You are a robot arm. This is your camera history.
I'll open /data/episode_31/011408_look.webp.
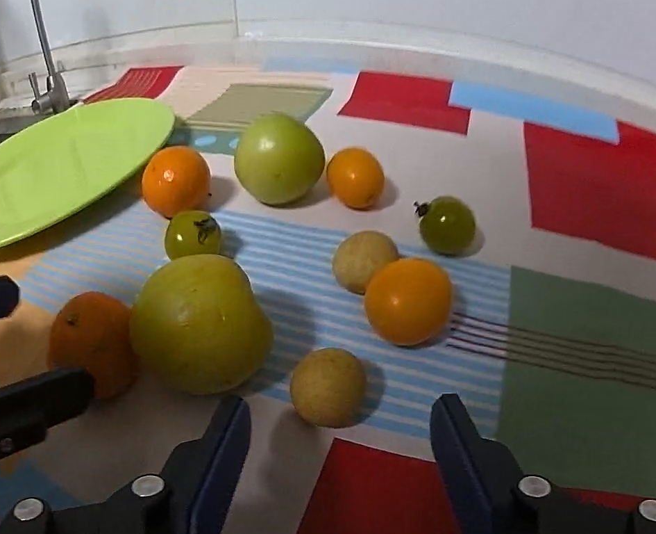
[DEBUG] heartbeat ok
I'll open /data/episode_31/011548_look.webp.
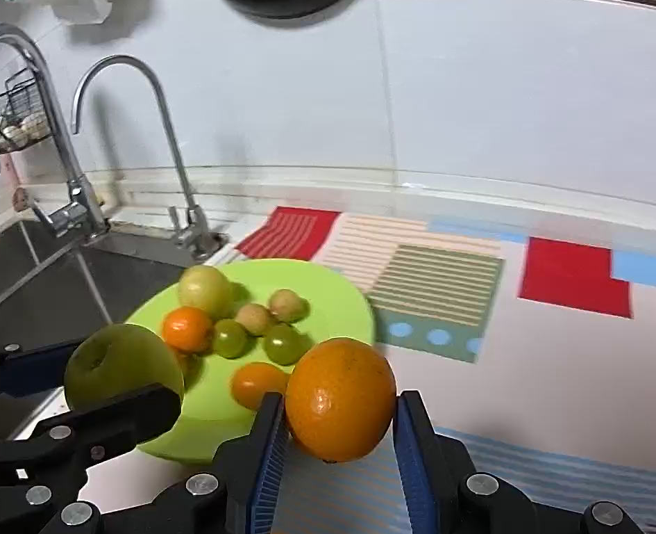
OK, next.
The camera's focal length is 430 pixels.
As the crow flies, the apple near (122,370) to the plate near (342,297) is 22.4 cm.
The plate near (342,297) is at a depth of 34.7 cm.
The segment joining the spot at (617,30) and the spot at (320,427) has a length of 38.4 cm.
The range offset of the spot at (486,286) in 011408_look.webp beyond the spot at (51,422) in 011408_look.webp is 8.6 cm.
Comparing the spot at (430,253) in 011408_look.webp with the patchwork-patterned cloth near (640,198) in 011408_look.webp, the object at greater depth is the patchwork-patterned cloth near (640,198) in 011408_look.webp.
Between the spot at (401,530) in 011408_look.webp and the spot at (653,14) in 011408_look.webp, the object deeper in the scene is the spot at (653,14) in 011408_look.webp.
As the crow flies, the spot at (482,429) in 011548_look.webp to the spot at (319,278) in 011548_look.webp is 19.3 cm.
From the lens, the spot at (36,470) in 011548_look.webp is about 8.3 cm away.
